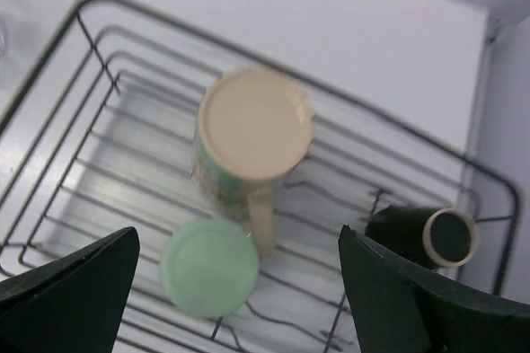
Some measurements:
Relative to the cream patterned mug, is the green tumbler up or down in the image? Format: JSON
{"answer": "down"}

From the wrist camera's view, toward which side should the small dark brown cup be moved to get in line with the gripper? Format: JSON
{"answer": "left"}

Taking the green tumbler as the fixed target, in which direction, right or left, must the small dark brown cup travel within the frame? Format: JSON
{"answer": "left"}

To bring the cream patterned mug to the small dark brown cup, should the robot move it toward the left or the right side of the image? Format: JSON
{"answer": "right"}

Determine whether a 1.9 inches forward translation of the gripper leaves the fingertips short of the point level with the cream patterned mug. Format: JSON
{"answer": true}

